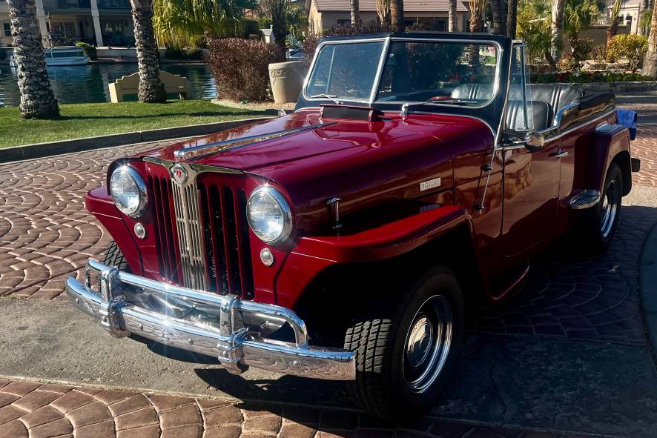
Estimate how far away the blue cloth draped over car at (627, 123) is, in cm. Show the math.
Edge pixels: (631, 109), (631, 140)
Actual size ≈ 27.9 cm
Size in the image = 140 - 109 = 31 px
Focal length ≈ 680 px
Depth = focal length × actual size / size in the image = 680 × 27.9 / 31 = 612.0 cm
